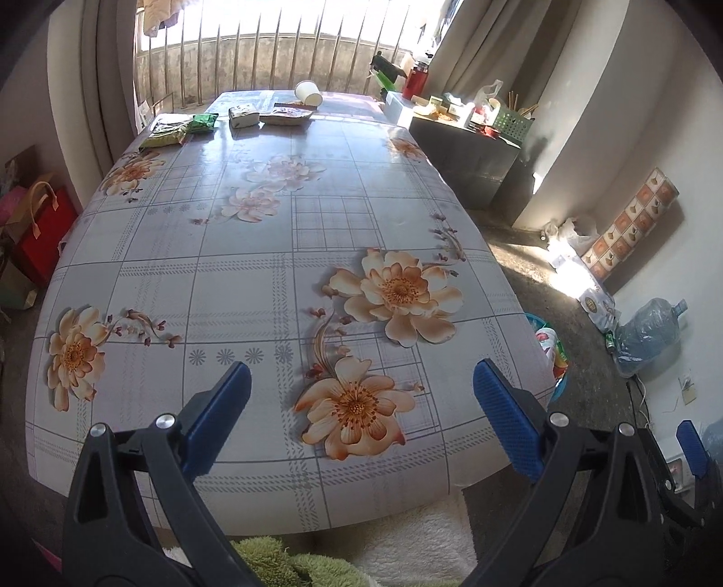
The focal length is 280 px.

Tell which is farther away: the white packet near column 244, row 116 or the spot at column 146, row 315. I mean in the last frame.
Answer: The white packet near column 244, row 116
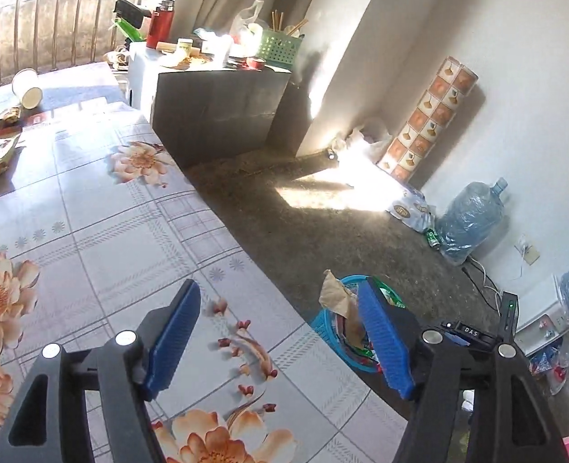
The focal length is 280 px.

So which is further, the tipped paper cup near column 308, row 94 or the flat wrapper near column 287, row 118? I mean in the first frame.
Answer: The tipped paper cup
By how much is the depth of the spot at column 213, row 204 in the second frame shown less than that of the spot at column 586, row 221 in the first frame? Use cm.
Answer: 27.7 centimetres
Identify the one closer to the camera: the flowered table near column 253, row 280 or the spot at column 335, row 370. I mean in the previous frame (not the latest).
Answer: The spot at column 335, row 370
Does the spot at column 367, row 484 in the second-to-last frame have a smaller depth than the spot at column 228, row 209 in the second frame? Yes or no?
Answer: Yes
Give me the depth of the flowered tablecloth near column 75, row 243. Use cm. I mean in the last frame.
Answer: 21.5 centimetres
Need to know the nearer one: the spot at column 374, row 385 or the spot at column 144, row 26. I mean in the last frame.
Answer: The spot at column 374, row 385
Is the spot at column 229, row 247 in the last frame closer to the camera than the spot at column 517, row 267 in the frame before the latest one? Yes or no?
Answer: Yes
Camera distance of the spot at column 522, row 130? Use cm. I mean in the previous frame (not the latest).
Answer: 95.0 centimetres
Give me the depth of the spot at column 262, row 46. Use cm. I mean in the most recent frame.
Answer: 86.5 centimetres
